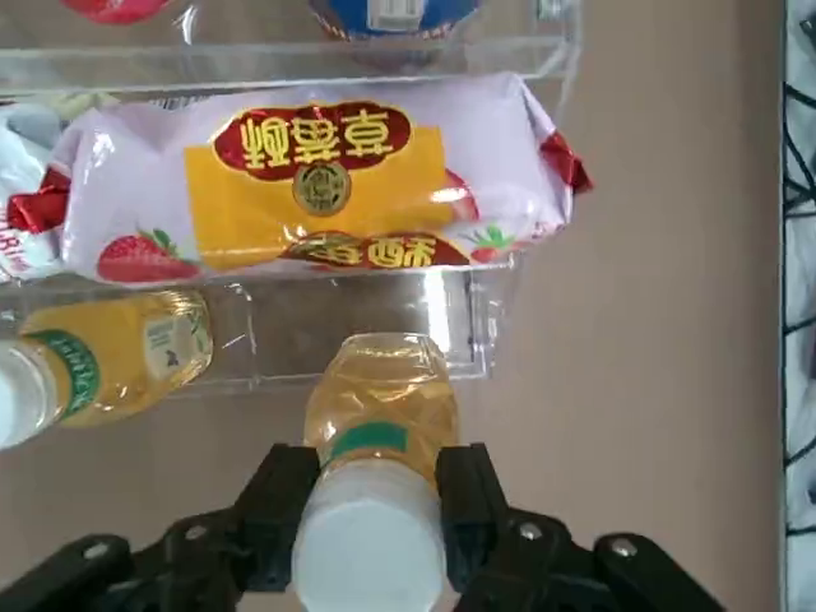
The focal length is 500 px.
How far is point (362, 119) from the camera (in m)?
0.16
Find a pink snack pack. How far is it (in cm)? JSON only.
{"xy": [305, 180], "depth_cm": 15.6}
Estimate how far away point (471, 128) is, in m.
0.16
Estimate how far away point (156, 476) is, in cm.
34.2
